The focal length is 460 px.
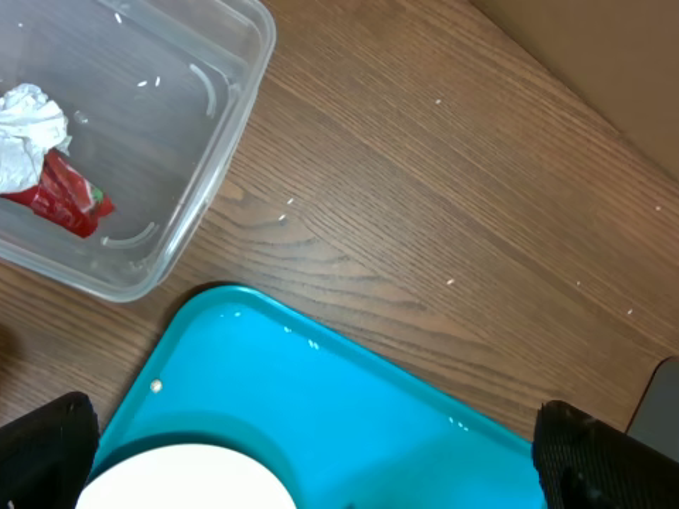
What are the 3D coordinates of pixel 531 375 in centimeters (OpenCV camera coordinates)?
(18.5, 11.7, 45.1)

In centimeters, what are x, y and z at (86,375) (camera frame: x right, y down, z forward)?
(-18.5, 8.9, 32.6)

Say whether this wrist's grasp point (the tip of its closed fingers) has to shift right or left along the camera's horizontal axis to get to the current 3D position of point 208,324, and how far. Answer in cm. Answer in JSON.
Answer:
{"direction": "left", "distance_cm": 9.5}

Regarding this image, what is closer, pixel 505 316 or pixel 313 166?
pixel 313 166

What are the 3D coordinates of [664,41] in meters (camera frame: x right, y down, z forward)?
(0.244, -0.160, 0.355)

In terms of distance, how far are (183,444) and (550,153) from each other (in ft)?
1.359

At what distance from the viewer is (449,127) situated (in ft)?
1.356

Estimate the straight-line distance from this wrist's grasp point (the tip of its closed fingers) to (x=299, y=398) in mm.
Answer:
293

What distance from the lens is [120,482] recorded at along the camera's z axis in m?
0.320

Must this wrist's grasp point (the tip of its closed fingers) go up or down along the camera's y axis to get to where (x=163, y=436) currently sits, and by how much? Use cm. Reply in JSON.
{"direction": "down", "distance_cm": 10.4}

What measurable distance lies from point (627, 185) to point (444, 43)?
243 millimetres

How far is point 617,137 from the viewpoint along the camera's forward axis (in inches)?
18.61

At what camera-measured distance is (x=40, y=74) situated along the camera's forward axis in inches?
12.14

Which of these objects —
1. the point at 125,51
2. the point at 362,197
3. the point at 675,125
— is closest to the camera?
the point at 125,51

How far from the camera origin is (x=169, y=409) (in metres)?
0.342

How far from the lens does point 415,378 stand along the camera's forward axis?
1.317 ft

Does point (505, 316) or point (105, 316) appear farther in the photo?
point (505, 316)

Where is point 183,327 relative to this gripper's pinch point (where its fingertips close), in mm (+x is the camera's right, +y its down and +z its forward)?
(-113, 21, 246)

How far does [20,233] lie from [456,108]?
361mm

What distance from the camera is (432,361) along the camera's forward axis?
1.365 ft

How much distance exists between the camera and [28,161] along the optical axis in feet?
0.896

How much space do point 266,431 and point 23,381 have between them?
0.598 ft

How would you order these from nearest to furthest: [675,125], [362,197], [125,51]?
[125,51] < [362,197] < [675,125]

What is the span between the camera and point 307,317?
1.207 feet

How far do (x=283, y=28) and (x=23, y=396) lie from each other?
0.338m

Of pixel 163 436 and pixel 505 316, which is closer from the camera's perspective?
pixel 163 436

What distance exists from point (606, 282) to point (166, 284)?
0.423m
